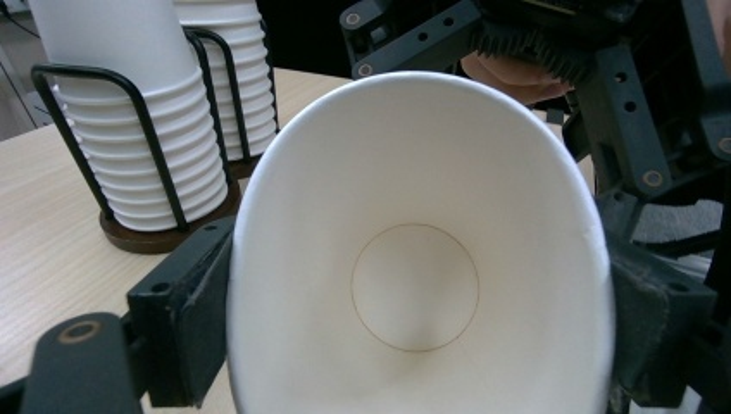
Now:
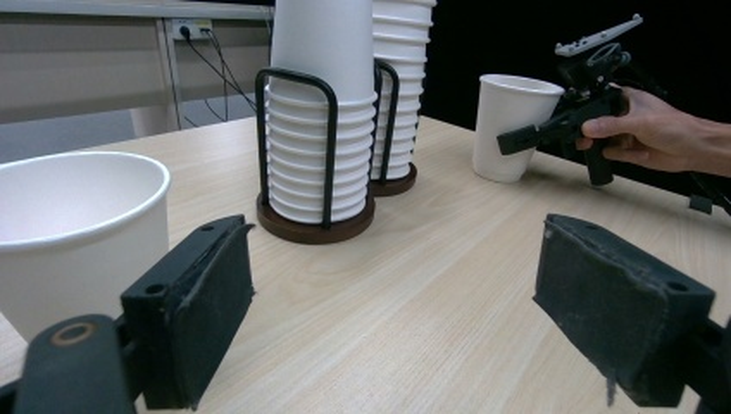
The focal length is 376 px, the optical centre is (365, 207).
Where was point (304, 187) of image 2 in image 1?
[142, 193]
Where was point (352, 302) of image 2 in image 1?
hidden
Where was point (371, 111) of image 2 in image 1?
[199, 91]
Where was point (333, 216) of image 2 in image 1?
[188, 216]
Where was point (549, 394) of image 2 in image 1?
hidden
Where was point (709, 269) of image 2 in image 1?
hidden
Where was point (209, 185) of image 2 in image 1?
[43, 207]
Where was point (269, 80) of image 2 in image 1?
[54, 79]
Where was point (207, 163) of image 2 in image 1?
[40, 178]
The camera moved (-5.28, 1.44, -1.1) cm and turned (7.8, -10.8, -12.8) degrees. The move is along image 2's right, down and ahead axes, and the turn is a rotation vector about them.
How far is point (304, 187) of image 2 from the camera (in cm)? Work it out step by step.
In image 1: (142, 193)
Lens distortion: small
Without the rotation = (142, 193) rotated by (-7.8, 10.8, 12.8) degrees = (232, 206)
Disparity in x = 232 - 304 = -72 px
Pixels from centre = 232 - 365 = -133 px
Depth = (focal length * move right - pixels from centre * move ahead) / disparity = (376 * (-5.28) - (-133) * (-1.1)) / (-72) = (-1985.28 - 146.3) / (-72) = -2131.58 / (-72) = 29.6 cm
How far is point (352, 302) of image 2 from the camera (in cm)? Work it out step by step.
In image 1: hidden, so can't triangulate
Depth by eye ≈ 25.0 cm
